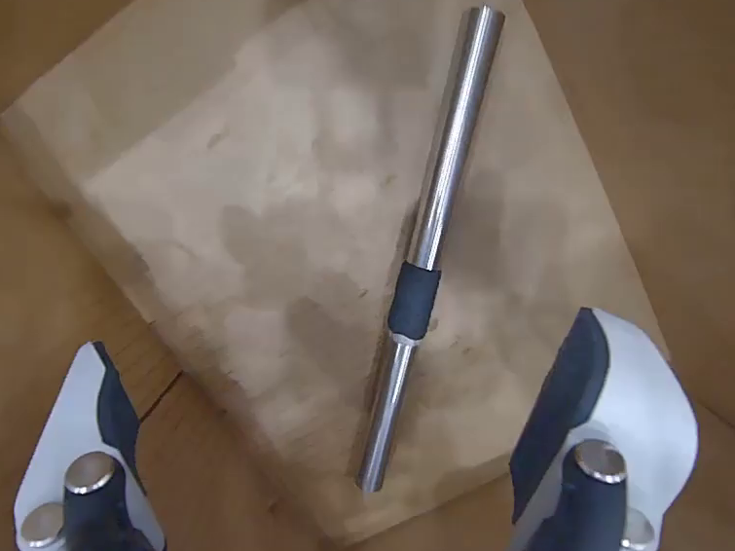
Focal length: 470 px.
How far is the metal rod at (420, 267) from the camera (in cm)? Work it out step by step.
Actual size ≈ 23.7 cm
Endpoints: (365, 492), (484, 6)
Apparent size = √((484 - 365)² + (492 - 6)²) = 500 px
Distance from the camera = focal length · actual size / apparent size = 470 · 23.7 / 500 = 22.3 cm
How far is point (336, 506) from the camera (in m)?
0.27
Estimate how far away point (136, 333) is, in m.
0.23
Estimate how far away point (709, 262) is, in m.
0.16
